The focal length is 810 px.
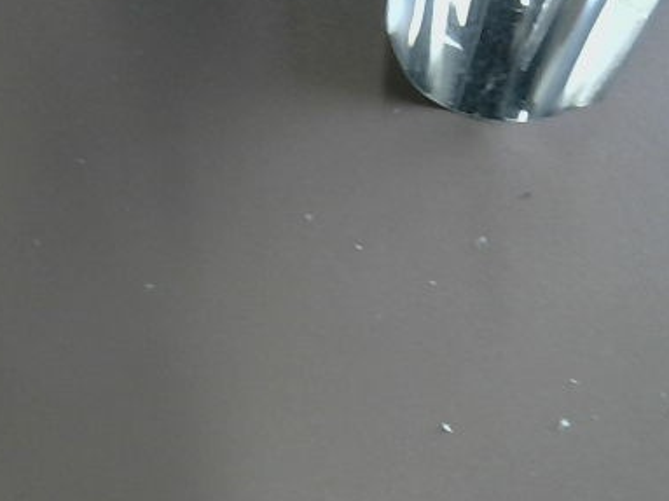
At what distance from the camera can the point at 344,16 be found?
0.839 feet

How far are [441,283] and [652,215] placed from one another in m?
0.07

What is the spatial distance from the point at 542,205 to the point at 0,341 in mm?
178

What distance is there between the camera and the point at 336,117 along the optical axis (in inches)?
10.13

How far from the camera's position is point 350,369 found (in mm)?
263

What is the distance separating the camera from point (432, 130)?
259mm

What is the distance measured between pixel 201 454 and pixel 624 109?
7.01 inches

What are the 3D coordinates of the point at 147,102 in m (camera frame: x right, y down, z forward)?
(-0.058, -0.046, 0.255)

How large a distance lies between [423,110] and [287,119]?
1.72 inches

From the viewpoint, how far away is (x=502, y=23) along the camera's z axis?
0.24 meters

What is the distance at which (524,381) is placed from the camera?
0.27m

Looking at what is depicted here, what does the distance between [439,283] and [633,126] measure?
0.08 meters

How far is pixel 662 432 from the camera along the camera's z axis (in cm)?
26.9

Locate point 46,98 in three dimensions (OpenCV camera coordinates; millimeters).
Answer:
(-88, -47, 253)

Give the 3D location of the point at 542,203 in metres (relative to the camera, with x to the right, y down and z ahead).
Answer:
(0.068, -0.015, 0.262)

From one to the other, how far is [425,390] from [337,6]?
0.13 m

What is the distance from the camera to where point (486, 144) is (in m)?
0.26

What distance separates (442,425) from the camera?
0.27m
